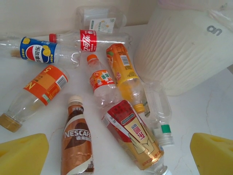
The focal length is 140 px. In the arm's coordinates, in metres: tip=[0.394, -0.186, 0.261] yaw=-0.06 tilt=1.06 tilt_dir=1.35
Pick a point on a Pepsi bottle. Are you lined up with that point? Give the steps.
Pepsi bottle: pixel (36, 53)
Going straight down, the gripper lands at: (90, 166)
Offset right in the image ~ -0.150 m
Offset up in the image ~ 0.234 m
Image right, in the arm's axes = (cos(yaw), sin(yaw)) = (cos(-0.06), sin(-0.06)) = (0.998, -0.060)
Image up, in the arm's axes = (-sin(yaw), cos(yaw)) = (0.060, 0.998)
Move = offset right * image right + offset up * image up = -0.150 * (0.998, -0.060) + 0.234 * (0.060, 0.998) = (-0.136, 0.243) m
Target = tip + move = (0.394, -0.186) + (-0.136, 0.243) = (0.258, 0.057) m
Length of the move = sqrt((-0.136)**2 + 0.243**2) = 0.278 m
Lined up (within 0.02 m)? 0.278 >= 0.02, so no
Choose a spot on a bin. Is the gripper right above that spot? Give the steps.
Bin: pixel (182, 51)
Going straight down, the gripper lands at: (90, 166)
Offset right in the image ~ 0.158 m
Offset up in the image ~ 0.203 m
Image right, in the arm's axes = (cos(yaw), sin(yaw)) = (cos(-0.06), sin(-0.06)) = (0.998, -0.060)
Image up, in the arm's axes = (-sin(yaw), cos(yaw)) = (0.060, 0.998)
Move = offset right * image right + offset up * image up = 0.158 * (0.998, -0.060) + 0.203 * (0.060, 0.998) = (0.170, 0.193) m
Target = tip + move = (0.394, -0.186) + (0.170, 0.193) = (0.564, 0.007) m
Length of the move = sqrt(0.170**2 + 0.193**2) = 0.257 m
Lined up (within 0.02 m)? 0.257 >= 0.02, so no
